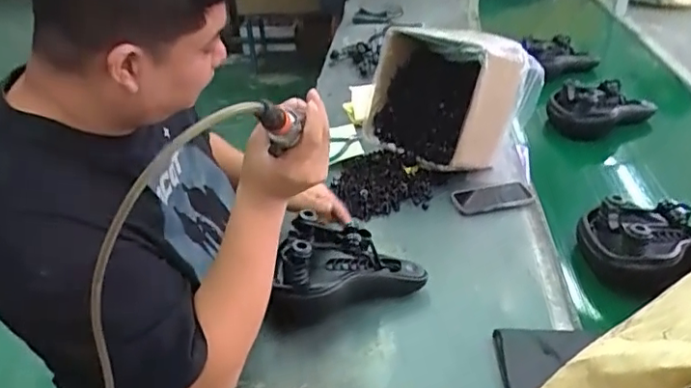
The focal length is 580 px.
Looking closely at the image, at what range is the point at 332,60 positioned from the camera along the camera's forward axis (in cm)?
174.1

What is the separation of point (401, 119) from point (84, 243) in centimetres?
78.2

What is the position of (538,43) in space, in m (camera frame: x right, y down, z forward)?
(0.541, -0.419, 1.633)

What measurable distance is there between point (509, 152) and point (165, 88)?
792mm

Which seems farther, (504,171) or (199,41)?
(504,171)

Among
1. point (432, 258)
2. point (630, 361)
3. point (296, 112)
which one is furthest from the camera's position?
point (432, 258)

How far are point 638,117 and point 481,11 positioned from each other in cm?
109.6

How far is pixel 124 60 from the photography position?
0.625 meters

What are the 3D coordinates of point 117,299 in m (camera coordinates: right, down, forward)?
(-0.267, 0.124, 0.683)

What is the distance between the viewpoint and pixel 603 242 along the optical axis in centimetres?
97.8

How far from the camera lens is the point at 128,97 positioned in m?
0.670

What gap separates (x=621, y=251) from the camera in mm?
950

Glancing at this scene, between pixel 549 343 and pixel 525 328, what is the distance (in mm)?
74

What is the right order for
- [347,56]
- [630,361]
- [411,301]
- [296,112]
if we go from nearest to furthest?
1. [630,361]
2. [296,112]
3. [411,301]
4. [347,56]

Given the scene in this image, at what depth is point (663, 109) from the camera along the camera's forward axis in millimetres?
2513

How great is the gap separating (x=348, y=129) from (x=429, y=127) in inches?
9.69

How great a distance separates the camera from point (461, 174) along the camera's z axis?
1.195 meters

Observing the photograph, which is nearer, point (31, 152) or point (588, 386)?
point (588, 386)

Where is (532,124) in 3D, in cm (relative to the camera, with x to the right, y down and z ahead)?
(48.1, -18.0, 150.4)

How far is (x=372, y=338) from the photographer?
89.0cm

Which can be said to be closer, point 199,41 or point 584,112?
point 199,41

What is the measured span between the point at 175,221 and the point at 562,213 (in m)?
0.977

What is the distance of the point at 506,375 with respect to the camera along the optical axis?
791 millimetres
